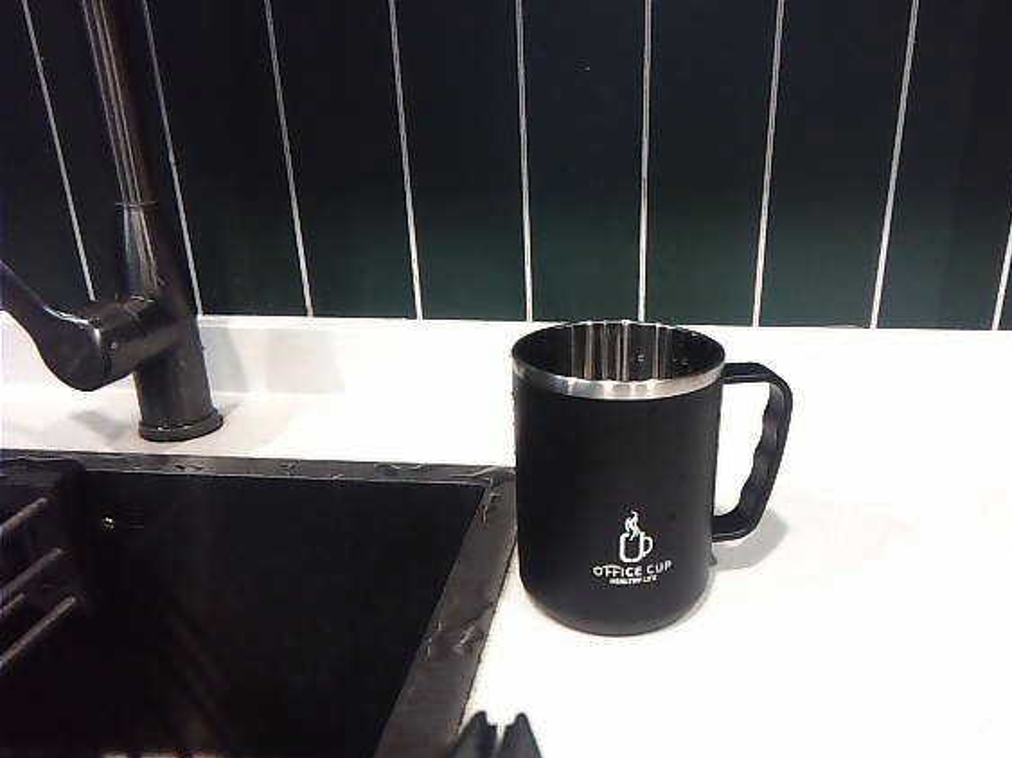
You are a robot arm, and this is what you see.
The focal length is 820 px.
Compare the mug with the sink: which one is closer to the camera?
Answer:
The mug
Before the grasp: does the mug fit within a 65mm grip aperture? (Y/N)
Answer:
N
